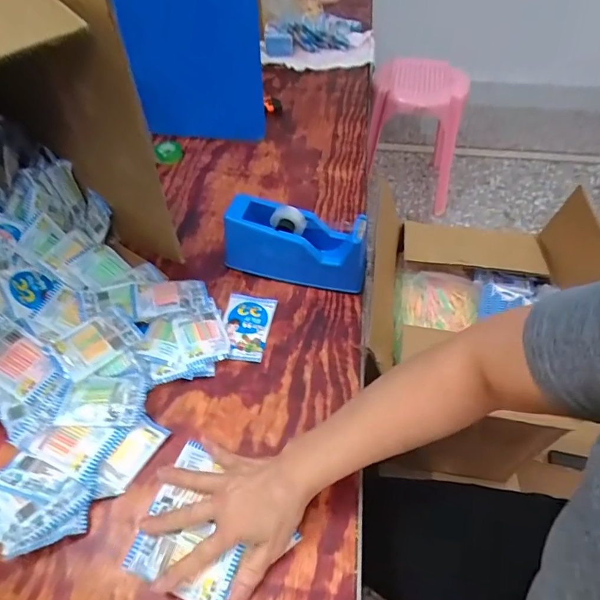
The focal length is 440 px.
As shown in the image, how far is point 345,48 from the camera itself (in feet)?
4.411

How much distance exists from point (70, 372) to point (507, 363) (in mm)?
485

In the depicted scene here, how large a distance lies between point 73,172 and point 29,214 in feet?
0.391

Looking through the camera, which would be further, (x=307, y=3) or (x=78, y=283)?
(x=307, y=3)

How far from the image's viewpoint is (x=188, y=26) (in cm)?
84.4

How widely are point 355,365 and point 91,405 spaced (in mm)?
321

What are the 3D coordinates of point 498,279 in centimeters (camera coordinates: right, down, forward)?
(35.9, -3.7, 80.3)

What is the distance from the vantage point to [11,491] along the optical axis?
455 millimetres

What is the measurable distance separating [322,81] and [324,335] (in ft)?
2.840

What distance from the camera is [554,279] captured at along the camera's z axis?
29.80 inches

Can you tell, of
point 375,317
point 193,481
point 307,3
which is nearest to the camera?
point 193,481

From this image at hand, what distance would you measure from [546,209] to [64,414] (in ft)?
6.050

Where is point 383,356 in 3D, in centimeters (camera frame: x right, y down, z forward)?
(24.8, 16.8, 131.3)

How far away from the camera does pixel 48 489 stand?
1.508 feet

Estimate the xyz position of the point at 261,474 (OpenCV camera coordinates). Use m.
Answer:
(-0.037, 0.169, 0.432)

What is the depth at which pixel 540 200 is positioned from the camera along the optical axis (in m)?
1.802

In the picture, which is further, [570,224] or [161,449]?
[570,224]

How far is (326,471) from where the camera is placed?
0.402 metres

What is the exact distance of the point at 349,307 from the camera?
2.074 ft

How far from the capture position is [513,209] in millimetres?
1791

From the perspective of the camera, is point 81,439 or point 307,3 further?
point 307,3

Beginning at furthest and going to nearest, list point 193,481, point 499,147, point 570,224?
point 499,147 → point 570,224 → point 193,481

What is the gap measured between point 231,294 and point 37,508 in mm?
334
